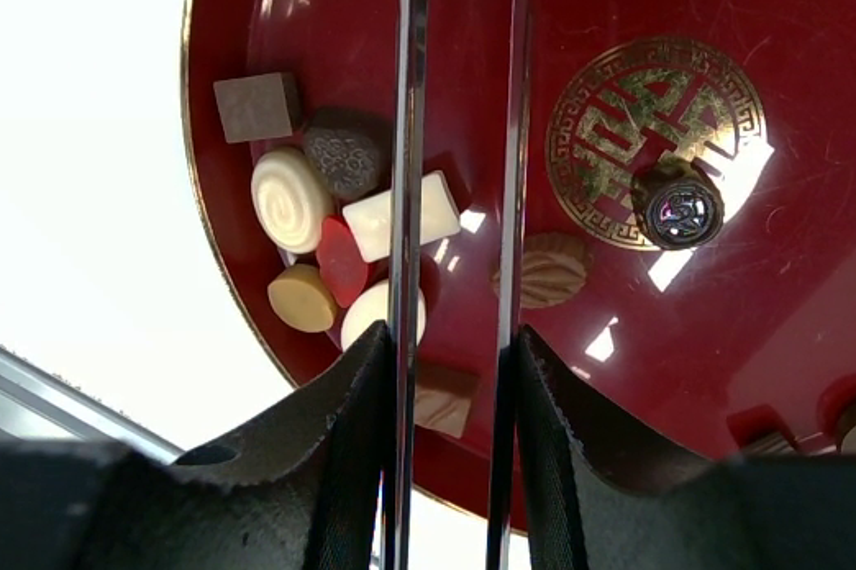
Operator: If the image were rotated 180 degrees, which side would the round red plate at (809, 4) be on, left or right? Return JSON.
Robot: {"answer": "left"}
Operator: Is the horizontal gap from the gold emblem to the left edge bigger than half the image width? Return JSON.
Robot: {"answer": "yes"}
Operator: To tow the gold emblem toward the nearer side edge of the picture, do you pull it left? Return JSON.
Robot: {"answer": "no"}
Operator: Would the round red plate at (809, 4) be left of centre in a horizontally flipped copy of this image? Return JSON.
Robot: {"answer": "yes"}
